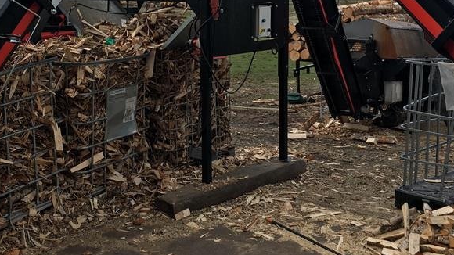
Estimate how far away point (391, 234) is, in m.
5.395
